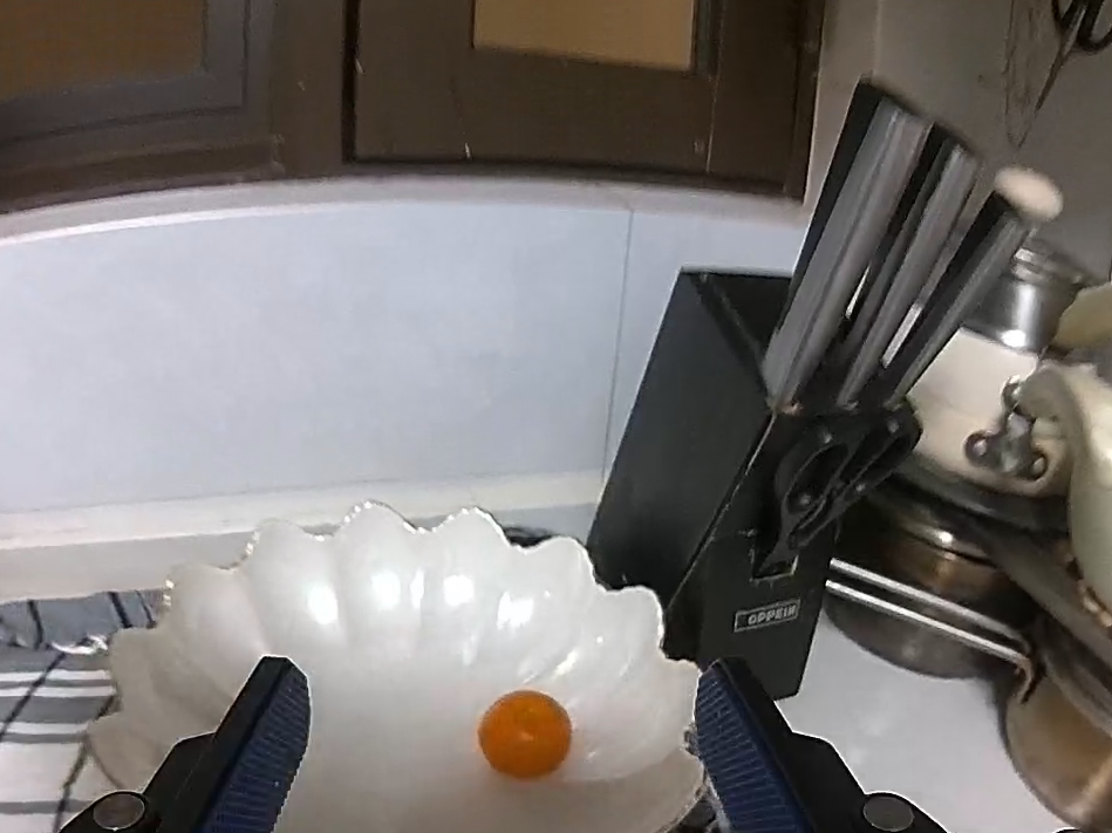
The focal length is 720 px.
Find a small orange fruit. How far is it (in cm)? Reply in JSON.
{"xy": [524, 732], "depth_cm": 32.7}
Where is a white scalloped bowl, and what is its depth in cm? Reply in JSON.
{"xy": [375, 603], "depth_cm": 41.9}
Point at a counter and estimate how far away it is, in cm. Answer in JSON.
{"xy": [901, 697], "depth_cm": 39.6}
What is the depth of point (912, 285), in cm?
24.0
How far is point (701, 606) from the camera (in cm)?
35.3
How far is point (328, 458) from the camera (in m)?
0.463
